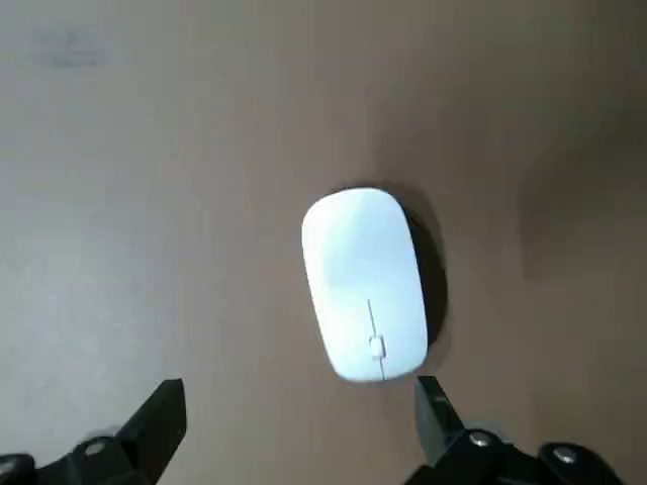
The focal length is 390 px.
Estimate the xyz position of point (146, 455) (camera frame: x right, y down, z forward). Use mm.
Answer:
(-50, 59, 109)

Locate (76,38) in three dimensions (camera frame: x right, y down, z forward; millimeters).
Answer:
(-132, -109, 206)

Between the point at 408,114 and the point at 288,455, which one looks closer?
the point at 408,114

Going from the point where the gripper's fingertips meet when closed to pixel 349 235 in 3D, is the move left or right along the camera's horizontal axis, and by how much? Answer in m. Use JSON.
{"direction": "right", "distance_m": 0.022}

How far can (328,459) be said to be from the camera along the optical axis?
25.3cm

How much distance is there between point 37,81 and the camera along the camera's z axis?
0.210 meters

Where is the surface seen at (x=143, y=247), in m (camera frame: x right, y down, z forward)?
(-0.106, 0.002, 0.228)

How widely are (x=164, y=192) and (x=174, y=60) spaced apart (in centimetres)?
7.1

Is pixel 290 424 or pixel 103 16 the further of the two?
pixel 290 424

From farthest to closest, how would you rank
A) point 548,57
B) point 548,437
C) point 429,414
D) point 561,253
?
point 548,437, point 561,253, point 548,57, point 429,414

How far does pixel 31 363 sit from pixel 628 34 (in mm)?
388

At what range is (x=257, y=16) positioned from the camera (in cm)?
20.2

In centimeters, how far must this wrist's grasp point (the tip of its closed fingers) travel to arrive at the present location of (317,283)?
6.7

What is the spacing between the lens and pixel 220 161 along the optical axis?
0.713ft

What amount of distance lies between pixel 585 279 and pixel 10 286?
13.44 inches

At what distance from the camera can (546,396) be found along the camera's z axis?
241mm

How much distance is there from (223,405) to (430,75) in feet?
0.755

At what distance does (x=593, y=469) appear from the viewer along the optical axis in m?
0.087

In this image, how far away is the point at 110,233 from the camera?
226 millimetres

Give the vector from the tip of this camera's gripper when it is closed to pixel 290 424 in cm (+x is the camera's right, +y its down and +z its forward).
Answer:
(-1.3, 6.1, 9.3)

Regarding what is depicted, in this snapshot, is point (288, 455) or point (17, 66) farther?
point (288, 455)

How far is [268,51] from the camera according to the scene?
8.09 inches

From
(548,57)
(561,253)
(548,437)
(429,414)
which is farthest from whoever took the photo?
(548,437)

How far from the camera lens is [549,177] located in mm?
216

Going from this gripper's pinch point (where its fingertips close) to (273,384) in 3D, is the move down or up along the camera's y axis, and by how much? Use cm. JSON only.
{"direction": "down", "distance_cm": 3.3}

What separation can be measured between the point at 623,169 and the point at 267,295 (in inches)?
8.34

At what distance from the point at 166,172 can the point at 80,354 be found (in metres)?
0.128
